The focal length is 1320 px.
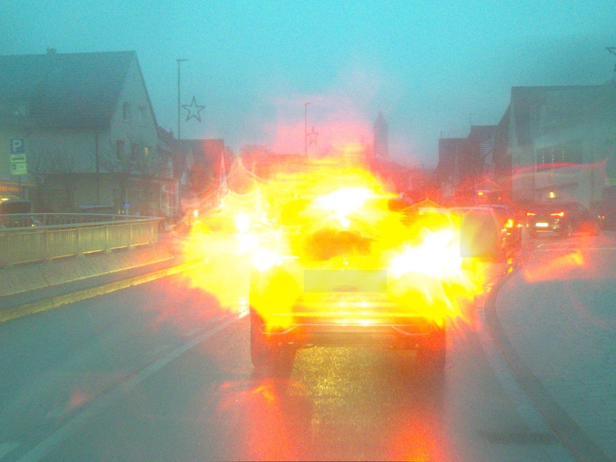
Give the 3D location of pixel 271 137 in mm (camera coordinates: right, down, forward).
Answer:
(-314, -790, 11201)

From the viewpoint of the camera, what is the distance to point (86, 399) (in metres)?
10.3

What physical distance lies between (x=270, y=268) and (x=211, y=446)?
324cm

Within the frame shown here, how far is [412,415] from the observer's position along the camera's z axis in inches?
435

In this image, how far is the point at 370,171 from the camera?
1133 centimetres

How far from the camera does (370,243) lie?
1132 centimetres

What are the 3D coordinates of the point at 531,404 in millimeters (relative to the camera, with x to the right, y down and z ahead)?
(1747, 1347, 10325)

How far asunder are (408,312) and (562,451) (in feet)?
9.73

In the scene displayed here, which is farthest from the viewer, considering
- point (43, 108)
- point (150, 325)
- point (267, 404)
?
point (43, 108)

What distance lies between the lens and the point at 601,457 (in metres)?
8.14

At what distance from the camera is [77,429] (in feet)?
29.1

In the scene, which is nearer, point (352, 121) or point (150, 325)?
point (352, 121)

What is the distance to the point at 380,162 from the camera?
11.4 metres

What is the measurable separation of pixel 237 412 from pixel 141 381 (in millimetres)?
1732

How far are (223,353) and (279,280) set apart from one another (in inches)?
83.9

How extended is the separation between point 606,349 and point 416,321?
351 cm

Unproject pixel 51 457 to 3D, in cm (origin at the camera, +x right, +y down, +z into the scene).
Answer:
(-155, 135, 796)

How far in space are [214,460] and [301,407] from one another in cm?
215

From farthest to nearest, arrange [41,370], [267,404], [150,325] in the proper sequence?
[150,325] > [41,370] > [267,404]

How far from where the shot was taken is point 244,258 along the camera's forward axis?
11.4 meters

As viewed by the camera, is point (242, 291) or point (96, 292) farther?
point (96, 292)

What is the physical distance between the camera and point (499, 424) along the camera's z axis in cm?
943
